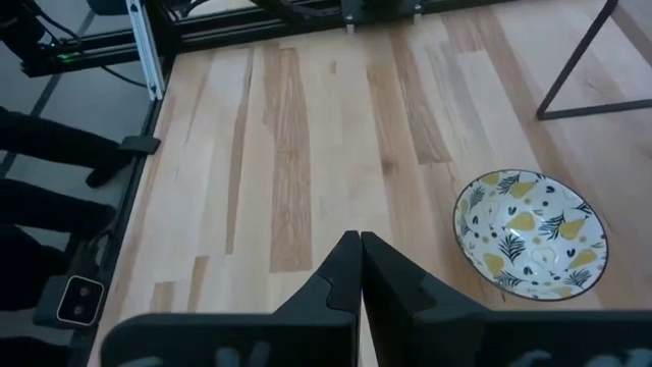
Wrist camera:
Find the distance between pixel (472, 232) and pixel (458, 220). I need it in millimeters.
32 millimeters
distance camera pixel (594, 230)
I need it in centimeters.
27.7 centimeters
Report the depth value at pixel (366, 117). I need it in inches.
17.5 inches
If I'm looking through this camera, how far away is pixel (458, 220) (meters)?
0.304 meters
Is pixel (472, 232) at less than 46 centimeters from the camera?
yes
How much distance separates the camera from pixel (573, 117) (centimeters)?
39.9 centimeters
